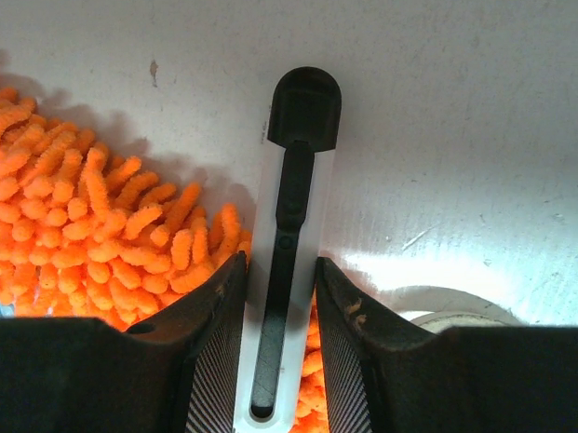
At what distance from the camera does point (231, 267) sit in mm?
126

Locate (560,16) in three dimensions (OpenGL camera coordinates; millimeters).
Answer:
(97, 72, -133)

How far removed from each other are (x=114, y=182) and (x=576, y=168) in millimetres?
193

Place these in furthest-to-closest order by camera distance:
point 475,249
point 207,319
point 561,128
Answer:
point 475,249 > point 561,128 > point 207,319

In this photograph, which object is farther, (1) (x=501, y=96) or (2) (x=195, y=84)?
(2) (x=195, y=84)

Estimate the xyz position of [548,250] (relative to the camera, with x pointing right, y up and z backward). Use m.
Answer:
(0.111, -0.015, -0.157)

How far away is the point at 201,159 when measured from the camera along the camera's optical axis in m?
0.174

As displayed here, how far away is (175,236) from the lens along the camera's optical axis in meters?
0.147

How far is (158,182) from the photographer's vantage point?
0.583 feet

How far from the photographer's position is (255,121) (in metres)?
0.164

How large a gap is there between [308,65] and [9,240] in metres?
0.148

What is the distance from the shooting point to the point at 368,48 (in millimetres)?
147

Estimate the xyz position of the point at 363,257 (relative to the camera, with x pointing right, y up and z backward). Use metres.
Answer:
(0.035, -0.019, -0.173)

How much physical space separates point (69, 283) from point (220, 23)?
12.8 centimetres

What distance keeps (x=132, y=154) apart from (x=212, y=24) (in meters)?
0.071

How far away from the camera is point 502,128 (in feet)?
0.480

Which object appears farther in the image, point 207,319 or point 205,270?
point 205,270

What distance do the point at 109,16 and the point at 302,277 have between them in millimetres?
142

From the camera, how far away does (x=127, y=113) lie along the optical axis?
0.174m

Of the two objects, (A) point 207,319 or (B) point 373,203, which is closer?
(A) point 207,319

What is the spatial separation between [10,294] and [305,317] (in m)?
0.144

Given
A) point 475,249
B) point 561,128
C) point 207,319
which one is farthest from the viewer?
point 475,249

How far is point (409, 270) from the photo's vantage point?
0.171 m
